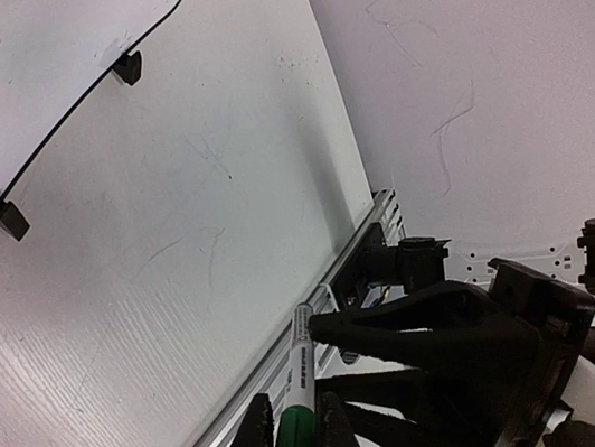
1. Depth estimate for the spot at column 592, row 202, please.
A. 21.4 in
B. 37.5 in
A. 21.4 in
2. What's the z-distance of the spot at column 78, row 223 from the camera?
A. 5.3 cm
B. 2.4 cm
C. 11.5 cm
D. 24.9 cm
D. 24.9 cm
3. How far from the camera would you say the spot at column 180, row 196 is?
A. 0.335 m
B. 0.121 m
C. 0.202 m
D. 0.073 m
A. 0.335 m
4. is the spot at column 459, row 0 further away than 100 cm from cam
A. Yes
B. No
B. No
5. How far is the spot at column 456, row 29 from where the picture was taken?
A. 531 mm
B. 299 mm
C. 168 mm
A. 531 mm
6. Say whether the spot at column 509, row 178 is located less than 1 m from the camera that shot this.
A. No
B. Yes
B. Yes
